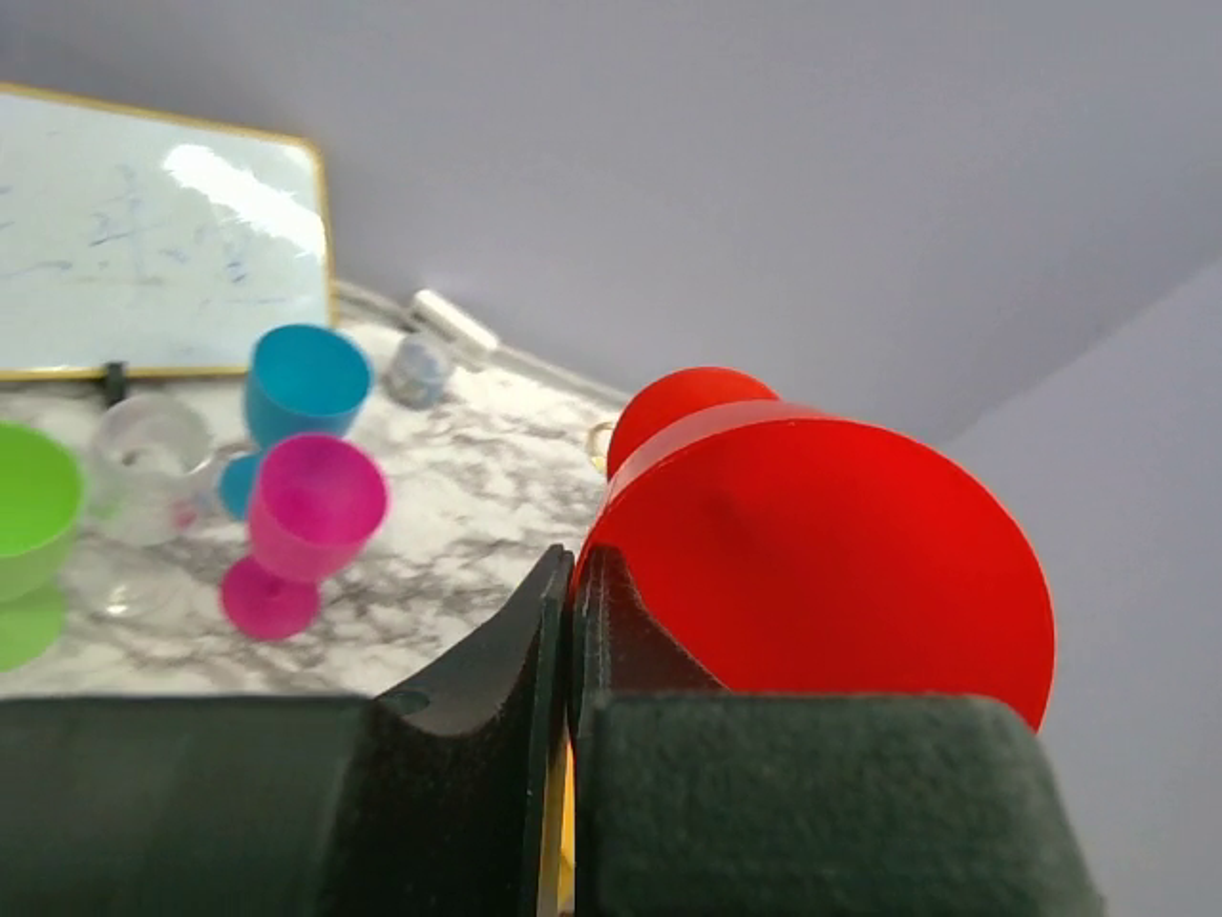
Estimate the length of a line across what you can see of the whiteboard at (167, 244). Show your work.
Physical size ≈ 21.1 cm
Edge pixels: (167, 115), (167, 375)
Apparent size = 375 - 115 = 260 px
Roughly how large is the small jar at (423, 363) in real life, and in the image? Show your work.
Physical size ≈ 7.1 cm
Edge pixels: (405, 403), (434, 339)
Apparent size = sqrt((434 - 405)^2 + (403 - 339)^2) = 70 px
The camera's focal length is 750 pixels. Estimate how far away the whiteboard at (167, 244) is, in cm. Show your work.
Depth = focal length * physical size / apparent size = 750 * 21.1 / 260 = 60.9 cm
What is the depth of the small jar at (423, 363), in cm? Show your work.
Depth = focal length * physical size / apparent size = 750 * 7.1 / 70 = 76.1 cm
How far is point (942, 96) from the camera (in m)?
0.69
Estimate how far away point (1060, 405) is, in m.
0.99
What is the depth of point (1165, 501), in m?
0.85
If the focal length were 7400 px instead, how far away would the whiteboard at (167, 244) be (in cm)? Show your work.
Depth = focal length * physical size / apparent size = 7400 * 21.1 / 260 = 600.5 cm
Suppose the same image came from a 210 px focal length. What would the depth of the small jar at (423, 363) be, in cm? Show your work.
Depth = focal length * physical size / apparent size = 210 * 7.1 / 70 = 21.3 cm
